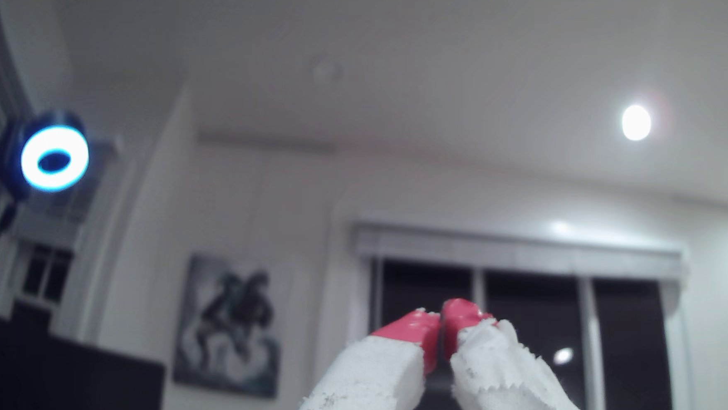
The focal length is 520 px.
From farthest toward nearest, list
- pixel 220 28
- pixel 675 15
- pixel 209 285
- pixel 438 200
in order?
pixel 438 200
pixel 209 285
pixel 220 28
pixel 675 15

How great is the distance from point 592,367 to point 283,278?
0.653 metres

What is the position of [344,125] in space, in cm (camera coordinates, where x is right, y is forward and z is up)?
(-4.0, 103.6, 16.1)

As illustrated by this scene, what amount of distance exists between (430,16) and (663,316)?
84.4 cm

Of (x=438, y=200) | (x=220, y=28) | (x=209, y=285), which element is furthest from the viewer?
(x=438, y=200)

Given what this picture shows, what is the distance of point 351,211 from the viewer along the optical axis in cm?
104.5

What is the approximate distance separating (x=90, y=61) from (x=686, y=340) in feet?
4.830

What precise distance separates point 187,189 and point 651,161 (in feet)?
3.379

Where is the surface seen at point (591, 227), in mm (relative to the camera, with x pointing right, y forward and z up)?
(504, 1052, -49)

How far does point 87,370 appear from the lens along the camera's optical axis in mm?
503

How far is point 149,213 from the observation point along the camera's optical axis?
88.9 centimetres

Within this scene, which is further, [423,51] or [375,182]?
[375,182]

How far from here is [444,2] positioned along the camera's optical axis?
75.1 centimetres

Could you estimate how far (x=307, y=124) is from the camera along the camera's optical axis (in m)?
1.048

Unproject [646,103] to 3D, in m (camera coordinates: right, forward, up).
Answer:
(0.549, 0.854, 0.202)

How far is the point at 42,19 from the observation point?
742 millimetres

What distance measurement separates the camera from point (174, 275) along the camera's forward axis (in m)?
0.952

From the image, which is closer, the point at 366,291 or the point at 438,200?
the point at 366,291

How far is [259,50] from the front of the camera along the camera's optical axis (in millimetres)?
878

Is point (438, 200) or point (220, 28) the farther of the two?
point (438, 200)

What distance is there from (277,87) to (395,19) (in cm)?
28.5

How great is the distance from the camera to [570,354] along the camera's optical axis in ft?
3.096

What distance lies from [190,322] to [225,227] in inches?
8.36
